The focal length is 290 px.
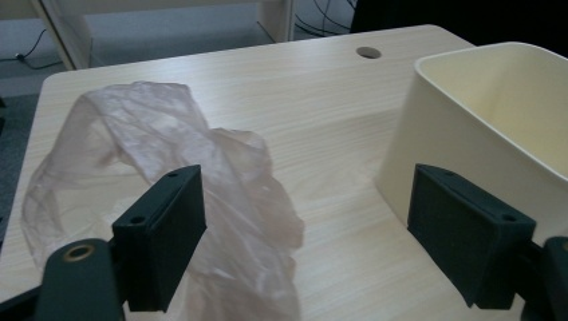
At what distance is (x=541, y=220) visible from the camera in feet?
0.588

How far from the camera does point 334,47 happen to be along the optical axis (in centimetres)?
57.2

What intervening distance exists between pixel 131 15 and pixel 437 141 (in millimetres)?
2564

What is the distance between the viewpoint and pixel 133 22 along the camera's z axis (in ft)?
6.877

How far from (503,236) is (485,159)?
0.160m

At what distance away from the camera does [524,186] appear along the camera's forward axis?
0.177 m

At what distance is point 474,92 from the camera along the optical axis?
309 millimetres

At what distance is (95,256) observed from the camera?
0.059 meters

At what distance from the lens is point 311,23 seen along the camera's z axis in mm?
2207

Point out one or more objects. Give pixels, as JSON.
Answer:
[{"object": "bin", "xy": [497, 121]}, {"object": "bag", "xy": [206, 175]}]

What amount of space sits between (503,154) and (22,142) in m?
1.616

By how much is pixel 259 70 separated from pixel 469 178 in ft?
1.225

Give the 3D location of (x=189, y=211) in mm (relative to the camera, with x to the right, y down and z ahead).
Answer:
(-28, 15, 86)

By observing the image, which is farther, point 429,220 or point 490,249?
point 429,220

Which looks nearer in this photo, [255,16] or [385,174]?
[385,174]

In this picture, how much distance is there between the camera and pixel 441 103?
216 millimetres

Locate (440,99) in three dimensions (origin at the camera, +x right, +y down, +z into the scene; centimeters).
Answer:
(11.7, -4.6, 21.7)

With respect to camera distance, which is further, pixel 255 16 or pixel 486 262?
pixel 255 16
